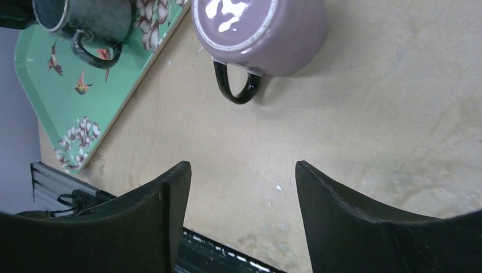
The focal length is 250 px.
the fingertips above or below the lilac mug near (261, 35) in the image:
Below.
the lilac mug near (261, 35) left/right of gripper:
Right.
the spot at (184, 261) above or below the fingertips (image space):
Below.
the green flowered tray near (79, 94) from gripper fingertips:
420 mm.
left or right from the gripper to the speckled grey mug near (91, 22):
Left.
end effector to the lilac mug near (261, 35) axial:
74 mm.
